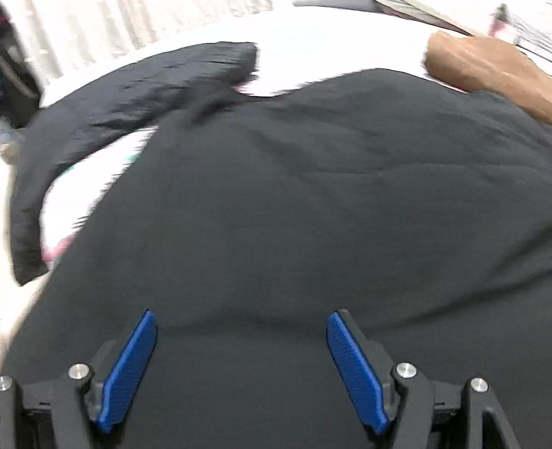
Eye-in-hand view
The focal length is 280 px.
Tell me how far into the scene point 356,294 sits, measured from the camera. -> 92 mm.
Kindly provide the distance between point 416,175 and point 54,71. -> 1969 mm.
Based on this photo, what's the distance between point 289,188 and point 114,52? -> 1957 mm.
